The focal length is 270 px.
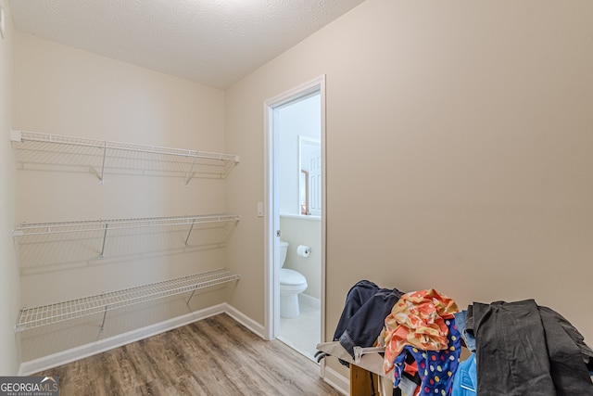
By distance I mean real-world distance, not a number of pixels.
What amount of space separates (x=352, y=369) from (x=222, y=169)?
2206 mm

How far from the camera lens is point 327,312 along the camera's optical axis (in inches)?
72.6

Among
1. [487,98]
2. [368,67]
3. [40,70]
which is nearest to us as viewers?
[487,98]

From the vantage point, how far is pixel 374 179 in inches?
61.7

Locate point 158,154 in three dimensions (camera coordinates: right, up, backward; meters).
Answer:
(-1.26, 0.40, -2.46)

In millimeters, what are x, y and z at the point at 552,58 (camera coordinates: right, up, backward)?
(960, 521, -1007)

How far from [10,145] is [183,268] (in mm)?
1554

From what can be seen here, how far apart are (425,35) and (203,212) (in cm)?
234

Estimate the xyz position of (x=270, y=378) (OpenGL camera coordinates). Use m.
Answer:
(-0.18, -1.25, -1.86)

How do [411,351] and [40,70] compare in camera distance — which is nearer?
[411,351]

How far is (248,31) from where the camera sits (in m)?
1.86

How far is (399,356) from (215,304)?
2288 mm

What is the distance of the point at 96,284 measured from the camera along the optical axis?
217 centimetres

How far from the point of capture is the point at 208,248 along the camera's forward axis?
279cm

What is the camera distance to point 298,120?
3504 mm

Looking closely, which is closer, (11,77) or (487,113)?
(487,113)

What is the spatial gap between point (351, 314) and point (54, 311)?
214cm

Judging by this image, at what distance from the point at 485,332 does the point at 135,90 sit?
2828 mm

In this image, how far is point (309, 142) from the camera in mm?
3674

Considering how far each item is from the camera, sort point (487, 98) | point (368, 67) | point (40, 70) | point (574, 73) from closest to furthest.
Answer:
point (574, 73) → point (487, 98) → point (368, 67) → point (40, 70)

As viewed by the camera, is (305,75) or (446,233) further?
(305,75)

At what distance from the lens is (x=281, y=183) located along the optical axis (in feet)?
11.0

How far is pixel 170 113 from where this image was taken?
2539 mm
